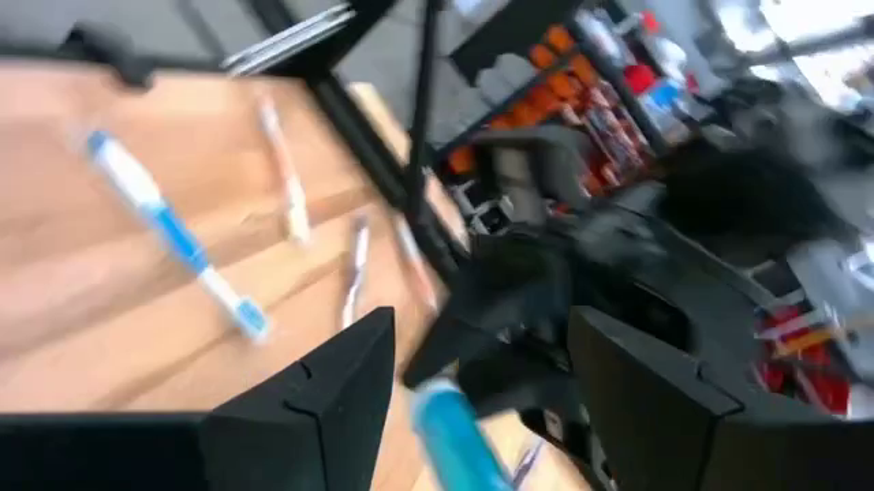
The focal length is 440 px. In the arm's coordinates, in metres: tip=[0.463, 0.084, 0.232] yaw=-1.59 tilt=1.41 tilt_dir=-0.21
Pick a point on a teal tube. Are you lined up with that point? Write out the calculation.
Teal tube: at (469, 469)
Spot straight below the gripper: below the picture
Offset right in the picture ≈ 0.048 m
Offset up in the picture ≈ -0.003 m
Picture right, in the arm's axes = (cos(yaw), sin(yaw)) = (cos(-1.59), sin(-1.59)) = (-0.019, -1.000)
Picture up, in the arm's axes = (-sin(yaw), cos(yaw)) = (1.000, -0.019)
Move = offset right × picture right + offset up × picture up = 0.048 × (-0.019, -1.000) + (-0.003) × (1.000, -0.019) = (-0.004, -0.048) m
New position = tip + move = (0.463, 0.084) + (-0.004, -0.048) = (0.459, 0.036) m
Distance to move = √((-0.004)² + (-0.048)²) = 0.048 m
Lined up (within 0.02 m)? 0.048 ≥ 0.02, so no
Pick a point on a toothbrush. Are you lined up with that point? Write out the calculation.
Toothbrush: at (126, 171)
Spot straight below the gripper: below the picture
Offset right in the picture ≈ -0.113 m
Offset up in the picture ≈ 0.203 m
Picture right, in the arm's axes = (cos(yaw), sin(yaw)) = (cos(-1.59), sin(-1.59)) = (-0.019, -1.000)
Picture up, in the arm's axes = (-sin(yaw), cos(yaw)) = (1.000, -0.019)
Move = offset right × picture right + offset up × picture up = -0.113 × (-0.019, -1.000) + 0.203 × (1.000, -0.019) = (0.205, 0.109) m
New position = tip + move = (0.463, 0.084) + (0.205, 0.109) = (0.668, 0.193) m
Distance to move = √(0.205² + 0.109²) = 0.232 m
Lined up (within 0.02 m)? 0.232 ≥ 0.02, so no
